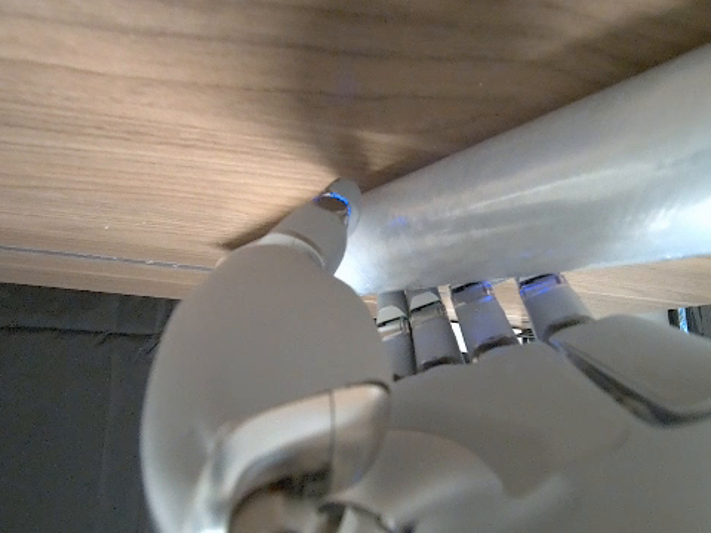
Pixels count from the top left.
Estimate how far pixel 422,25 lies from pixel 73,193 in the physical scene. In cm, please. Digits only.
18.5
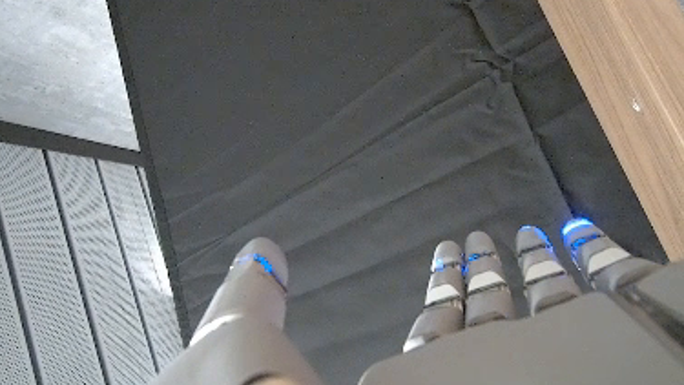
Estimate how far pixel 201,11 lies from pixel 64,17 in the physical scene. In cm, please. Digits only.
57.0
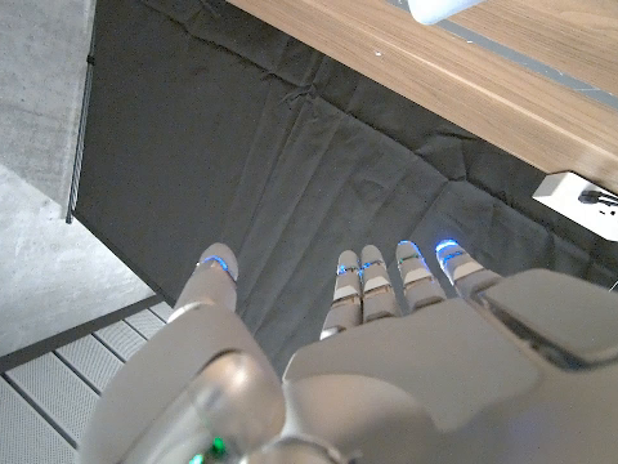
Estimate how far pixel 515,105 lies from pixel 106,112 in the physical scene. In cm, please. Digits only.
118.1
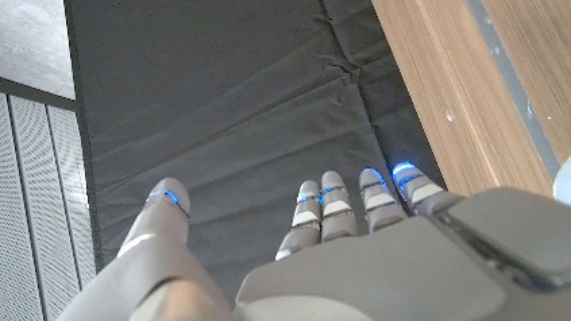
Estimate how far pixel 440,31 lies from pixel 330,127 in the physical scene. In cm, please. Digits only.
31.5
